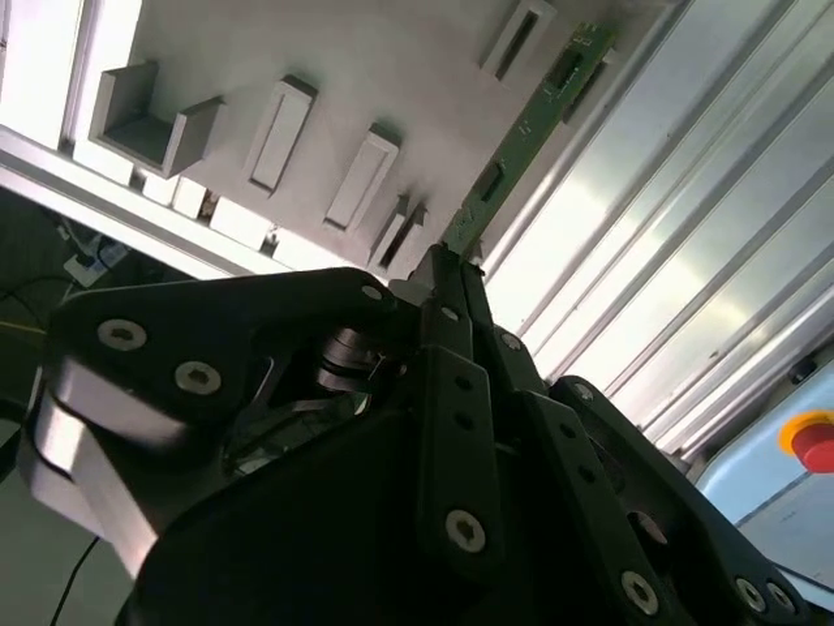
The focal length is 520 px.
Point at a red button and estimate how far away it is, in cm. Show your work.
Position in the image: (812, 444)
Edges: (812, 424), (812, 472)
Size in pixels = 472 - 424 = 48 px
Actual size: about 2.8 cm
Distance = focal length * actual size / size in pixels = 520 * 2.8 / 48 = 30.3 cm
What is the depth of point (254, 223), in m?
0.296
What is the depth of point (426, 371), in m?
0.095
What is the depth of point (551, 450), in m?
0.088
